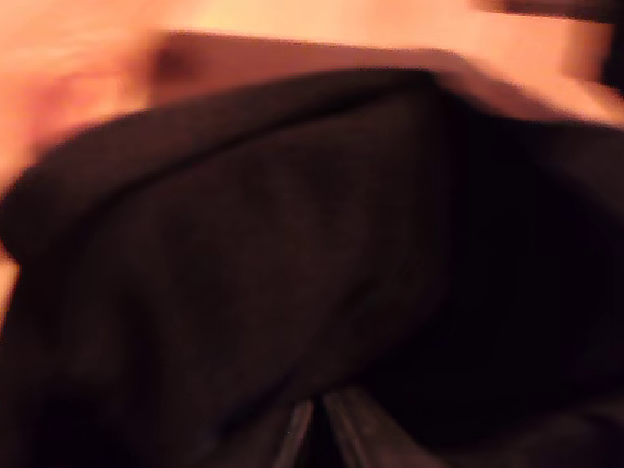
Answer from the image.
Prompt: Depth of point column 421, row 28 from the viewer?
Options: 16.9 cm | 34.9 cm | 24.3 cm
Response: 24.3 cm

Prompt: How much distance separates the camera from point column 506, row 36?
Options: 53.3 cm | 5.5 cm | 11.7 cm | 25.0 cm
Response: 25.0 cm

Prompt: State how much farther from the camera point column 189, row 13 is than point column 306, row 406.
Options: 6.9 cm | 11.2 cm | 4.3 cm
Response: 11.2 cm

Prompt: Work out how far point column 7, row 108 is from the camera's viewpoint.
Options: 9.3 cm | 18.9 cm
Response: 18.9 cm

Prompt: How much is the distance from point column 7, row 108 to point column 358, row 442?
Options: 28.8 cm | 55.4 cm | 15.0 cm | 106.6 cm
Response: 15.0 cm

